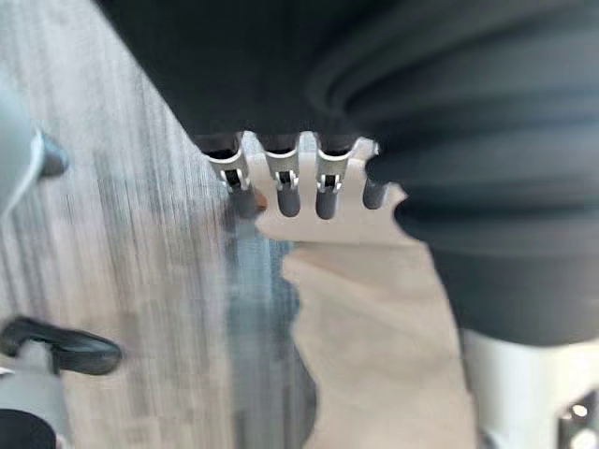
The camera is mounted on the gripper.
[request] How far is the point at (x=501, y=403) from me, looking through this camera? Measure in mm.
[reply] roughly 105mm
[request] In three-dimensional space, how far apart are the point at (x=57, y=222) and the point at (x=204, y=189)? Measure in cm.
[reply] roughly 25.0cm
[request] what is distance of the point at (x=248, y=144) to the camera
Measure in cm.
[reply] roughly 58.3cm
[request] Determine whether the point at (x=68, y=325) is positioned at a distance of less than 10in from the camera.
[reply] no
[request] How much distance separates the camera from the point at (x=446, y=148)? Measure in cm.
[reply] roughly 6.0cm
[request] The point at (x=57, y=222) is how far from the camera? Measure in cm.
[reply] roughly 49.4cm
